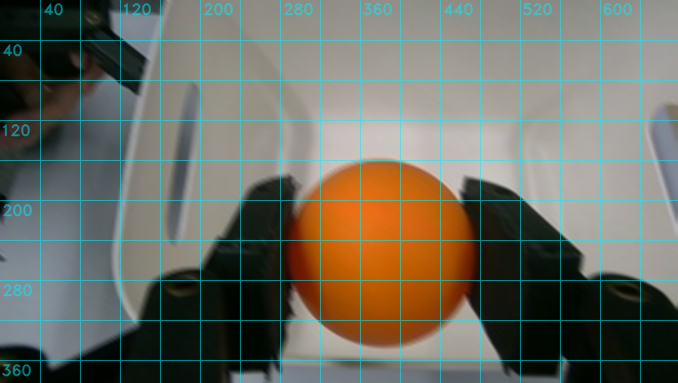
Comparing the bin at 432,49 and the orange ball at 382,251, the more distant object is the bin.
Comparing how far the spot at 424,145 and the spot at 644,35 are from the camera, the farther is the spot at 424,145.
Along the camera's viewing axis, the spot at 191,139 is 12.8 inches out.
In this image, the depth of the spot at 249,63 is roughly 10.3 inches.
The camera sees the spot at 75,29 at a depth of 7.6 inches.
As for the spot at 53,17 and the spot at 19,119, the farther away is the spot at 19,119.
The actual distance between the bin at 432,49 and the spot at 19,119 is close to 9.5 inches.
